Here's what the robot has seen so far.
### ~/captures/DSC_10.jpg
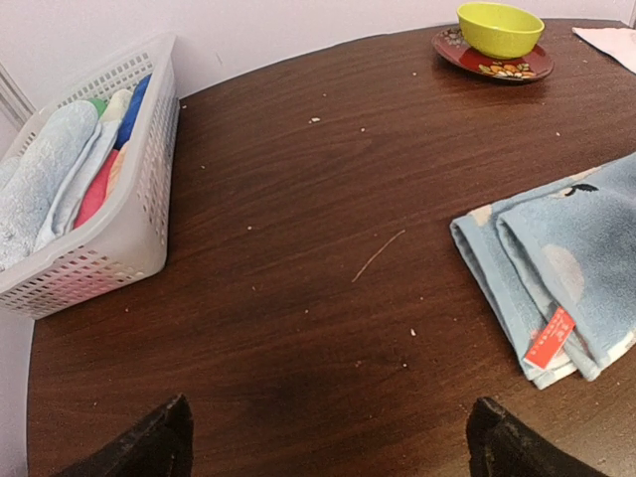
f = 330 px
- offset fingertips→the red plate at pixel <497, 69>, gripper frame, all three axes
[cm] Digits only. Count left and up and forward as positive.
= (-19.9, 14.6, 32.2)
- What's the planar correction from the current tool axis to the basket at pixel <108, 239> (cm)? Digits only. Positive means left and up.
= (14.5, 1.5)
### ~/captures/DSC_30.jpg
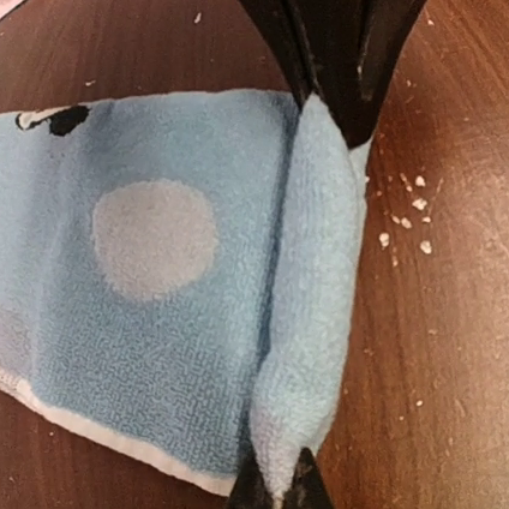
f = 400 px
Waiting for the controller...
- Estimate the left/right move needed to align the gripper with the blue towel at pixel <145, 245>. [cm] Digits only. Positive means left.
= 4.4
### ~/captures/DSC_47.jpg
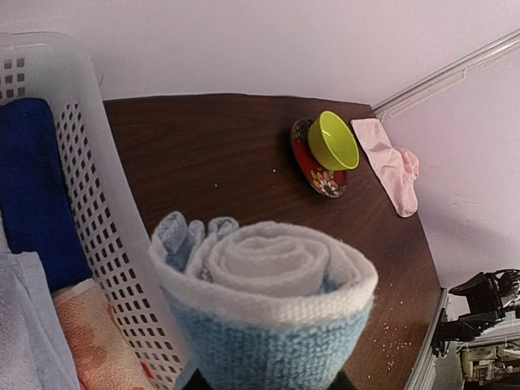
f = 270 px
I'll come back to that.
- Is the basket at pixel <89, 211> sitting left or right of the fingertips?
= left
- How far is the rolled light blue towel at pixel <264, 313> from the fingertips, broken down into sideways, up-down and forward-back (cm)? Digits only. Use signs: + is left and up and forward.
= (0.1, 4.5, -2.4)
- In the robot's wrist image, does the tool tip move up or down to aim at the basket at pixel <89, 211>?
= up
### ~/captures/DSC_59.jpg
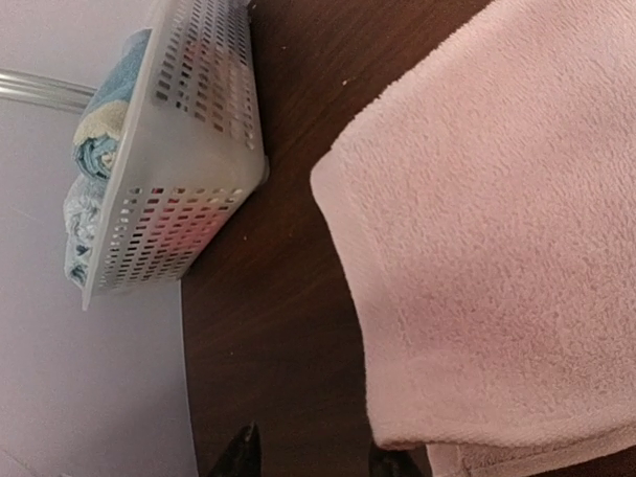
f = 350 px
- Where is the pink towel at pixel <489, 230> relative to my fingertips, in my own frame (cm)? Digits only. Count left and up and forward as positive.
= (-5.6, 5.3, 3.6)
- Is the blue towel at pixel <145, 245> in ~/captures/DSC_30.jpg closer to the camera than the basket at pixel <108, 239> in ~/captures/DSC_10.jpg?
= Yes.
